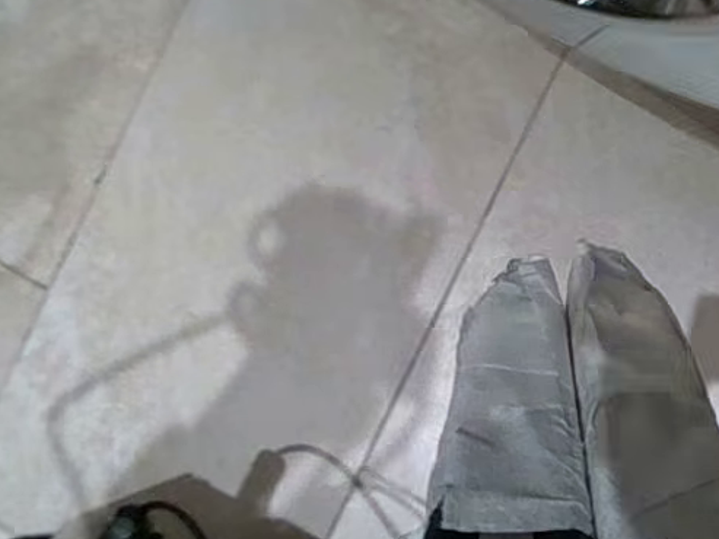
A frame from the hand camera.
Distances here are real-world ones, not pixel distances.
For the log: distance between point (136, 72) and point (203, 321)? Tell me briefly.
~9.5 inches
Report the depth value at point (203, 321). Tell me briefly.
Close to 33.1 inches.
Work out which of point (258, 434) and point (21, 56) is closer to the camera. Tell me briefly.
Point (258, 434), it seems.
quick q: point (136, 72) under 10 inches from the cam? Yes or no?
no
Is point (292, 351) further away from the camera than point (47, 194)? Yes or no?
no
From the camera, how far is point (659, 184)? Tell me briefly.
Roughly 27.7 inches.
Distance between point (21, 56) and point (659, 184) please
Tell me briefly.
Somewhere around 24.3 inches.
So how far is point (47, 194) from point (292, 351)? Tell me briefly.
Roughly 11.5 inches in a straight line.
